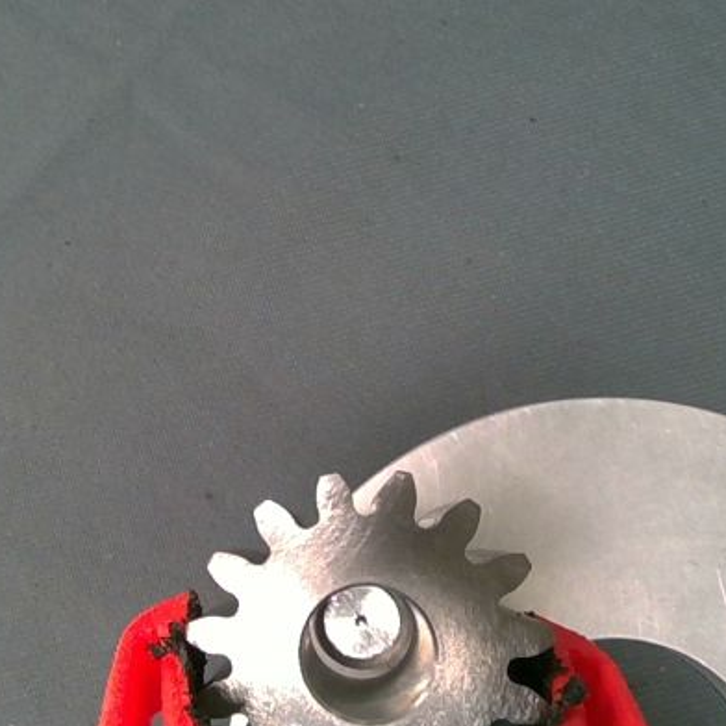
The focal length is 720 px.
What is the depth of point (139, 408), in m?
0.145
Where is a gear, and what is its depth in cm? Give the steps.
Location: (369, 643)
Endpoints: (222, 700), (516, 614)
Apparent span = √((516 - 222)² + (700 - 614)²) = 306 px
Actual span ≈ 3.4 cm
Depth = focal length · actual span / apparent span = 720 · 3.4 / 306 = 8.0 cm
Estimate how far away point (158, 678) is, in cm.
8.1
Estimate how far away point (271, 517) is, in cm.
8.2
